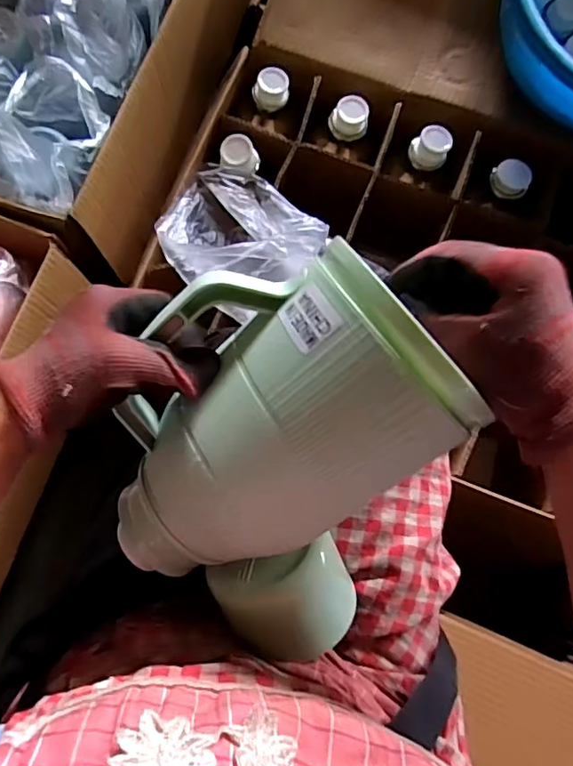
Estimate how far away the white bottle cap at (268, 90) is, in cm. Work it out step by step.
Opposite edges: (270, 66), (270, 113)
Real size ~ 6.5 cm
Apparent size = 113 - 66 = 47 px
Focal length ~ 530 px
Depth = focal length * real size / apparent size = 530 * 6.5 / 47 = 73.3 cm
